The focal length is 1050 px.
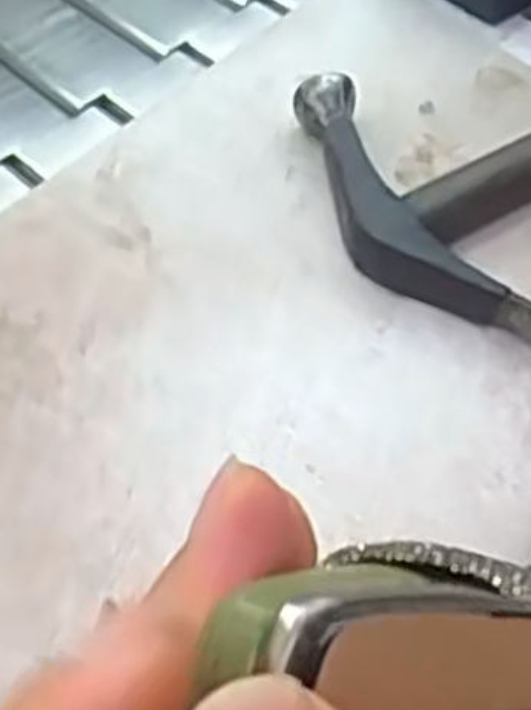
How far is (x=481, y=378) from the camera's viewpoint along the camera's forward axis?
0.398 m

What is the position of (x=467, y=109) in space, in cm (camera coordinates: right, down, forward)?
(9.2, -11.2, 48.1)

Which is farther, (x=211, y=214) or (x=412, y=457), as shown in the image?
(x=211, y=214)

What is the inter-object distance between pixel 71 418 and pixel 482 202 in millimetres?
186

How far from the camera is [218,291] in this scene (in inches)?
16.63

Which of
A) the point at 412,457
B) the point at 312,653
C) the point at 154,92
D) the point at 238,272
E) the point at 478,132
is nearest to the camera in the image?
the point at 312,653

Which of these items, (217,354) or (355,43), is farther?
(355,43)

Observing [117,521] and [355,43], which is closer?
[117,521]

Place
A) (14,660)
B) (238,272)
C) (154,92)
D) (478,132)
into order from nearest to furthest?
1. (14,660)
2. (238,272)
3. (478,132)
4. (154,92)

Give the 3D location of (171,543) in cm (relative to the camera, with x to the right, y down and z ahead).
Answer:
(-3.3, 6.3, 36.4)

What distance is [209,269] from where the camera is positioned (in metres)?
0.427

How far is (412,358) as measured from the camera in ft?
1.325

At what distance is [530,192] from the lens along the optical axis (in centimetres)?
43.9

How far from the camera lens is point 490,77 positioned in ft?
1.607

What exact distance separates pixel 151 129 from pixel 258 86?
5.6cm

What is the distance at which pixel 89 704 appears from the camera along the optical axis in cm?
10.8

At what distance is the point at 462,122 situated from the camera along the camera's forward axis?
47.6cm

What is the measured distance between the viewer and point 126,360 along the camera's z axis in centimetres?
40.3

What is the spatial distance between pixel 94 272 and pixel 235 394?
0.083 meters

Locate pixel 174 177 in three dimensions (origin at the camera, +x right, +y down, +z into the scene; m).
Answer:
(-0.040, -0.078, 0.454)

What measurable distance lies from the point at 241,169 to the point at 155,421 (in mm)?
129

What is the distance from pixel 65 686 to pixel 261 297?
31.8cm

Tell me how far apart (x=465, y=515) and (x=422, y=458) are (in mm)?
24
